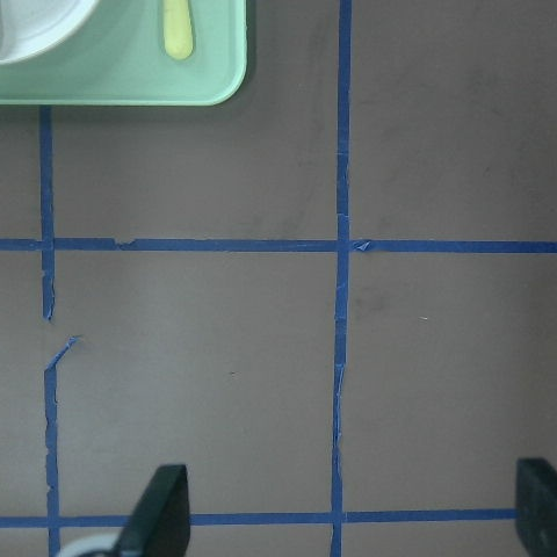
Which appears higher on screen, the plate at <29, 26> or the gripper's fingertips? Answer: the plate at <29, 26>
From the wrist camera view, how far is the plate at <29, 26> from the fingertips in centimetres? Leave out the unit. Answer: 43.8
